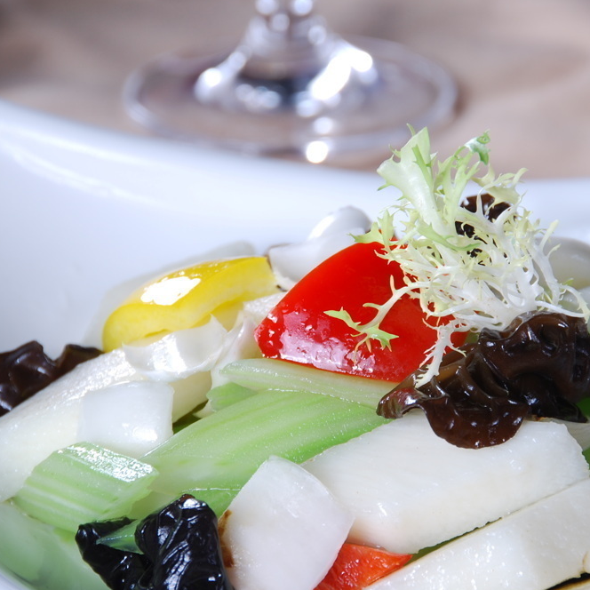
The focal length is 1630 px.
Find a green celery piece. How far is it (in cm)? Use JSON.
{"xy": [254, 437], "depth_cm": 28.7}
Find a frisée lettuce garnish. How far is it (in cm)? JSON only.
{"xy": [462, 249], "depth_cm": 27.7}
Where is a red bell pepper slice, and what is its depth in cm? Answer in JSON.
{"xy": [333, 334], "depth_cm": 29.1}
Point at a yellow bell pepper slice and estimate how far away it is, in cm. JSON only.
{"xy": [189, 298], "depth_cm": 32.0}
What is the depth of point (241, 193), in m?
0.38
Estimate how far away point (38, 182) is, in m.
0.38
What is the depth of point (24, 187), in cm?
37.9
